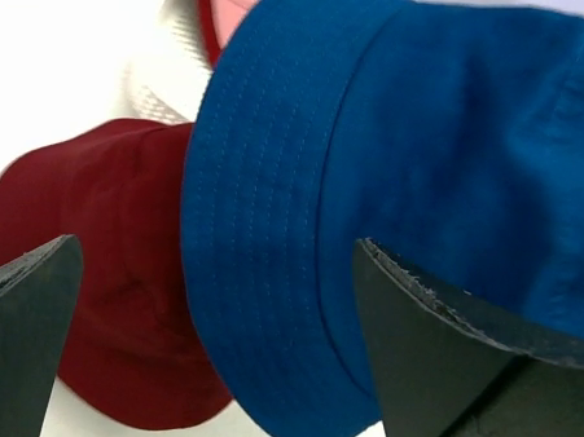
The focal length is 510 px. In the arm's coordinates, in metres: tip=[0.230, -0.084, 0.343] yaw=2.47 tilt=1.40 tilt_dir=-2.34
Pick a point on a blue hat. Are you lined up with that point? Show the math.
Blue hat: pixel (459, 186)
Spot straight below the gripper: (19, 373)
Offset right in the picture ~ 0.075 m
Offset up in the picture ~ 0.026 m
Picture right, in the arm's axes = (cos(yaw), sin(yaw)) = (cos(2.47), sin(2.47)) = (-0.783, 0.622)
Picture up, in the arm's axes = (-sin(yaw), cos(yaw)) = (-0.622, -0.783)
Move = offset right * picture right + offset up * picture up = 0.075 * (-0.783, 0.622) + 0.026 * (-0.622, -0.783) = (-0.075, 0.026) m
Goal = tip + move = (0.230, -0.084) + (-0.075, 0.026) = (0.155, -0.058) m
Distance to move = sqrt((-0.075)**2 + 0.026**2) = 0.079 m
Lined up (within 0.02 m)? 0.079 >= 0.02, so no
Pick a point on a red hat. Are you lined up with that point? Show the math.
Red hat: pixel (104, 186)
Spot straight below the gripper: (19, 373)
Offset right in the picture ~ -0.003 m
Offset up in the picture ~ 0.079 m
Picture right, in the arm's axes = (cos(yaw), sin(yaw)) = (cos(2.47), sin(2.47)) = (-0.783, 0.622)
Picture up, in the arm's axes = (-sin(yaw), cos(yaw)) = (-0.622, -0.783)
Move = offset right * picture right + offset up * picture up = -0.003 * (-0.783, 0.622) + 0.079 * (-0.622, -0.783) = (-0.047, -0.064) m
Goal = tip + move = (0.230, -0.084) + (-0.047, -0.064) = (0.183, -0.148) m
Distance to move = sqrt((-0.047)**2 + (-0.064)**2) = 0.079 m
Lined up (within 0.02 m)? 0.079 >= 0.02, so no
